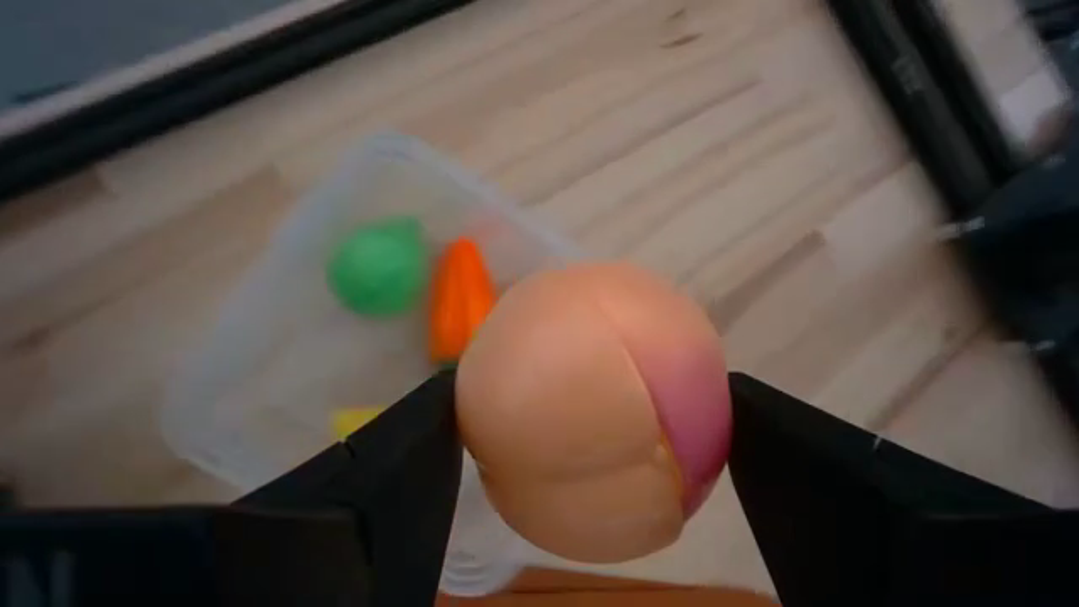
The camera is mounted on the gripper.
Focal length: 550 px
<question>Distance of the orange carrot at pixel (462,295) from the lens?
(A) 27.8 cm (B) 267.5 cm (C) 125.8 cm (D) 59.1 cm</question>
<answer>A</answer>
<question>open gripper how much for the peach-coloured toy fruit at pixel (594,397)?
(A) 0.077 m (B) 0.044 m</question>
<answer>B</answer>
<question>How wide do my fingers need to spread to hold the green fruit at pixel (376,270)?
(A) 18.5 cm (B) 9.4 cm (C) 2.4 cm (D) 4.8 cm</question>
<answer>D</answer>
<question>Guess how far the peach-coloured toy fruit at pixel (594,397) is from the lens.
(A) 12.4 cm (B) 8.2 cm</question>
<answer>B</answer>
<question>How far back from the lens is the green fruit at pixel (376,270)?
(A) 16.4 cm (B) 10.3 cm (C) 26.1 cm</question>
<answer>C</answer>
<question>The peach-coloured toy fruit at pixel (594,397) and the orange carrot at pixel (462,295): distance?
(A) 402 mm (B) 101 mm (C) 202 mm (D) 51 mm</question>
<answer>C</answer>
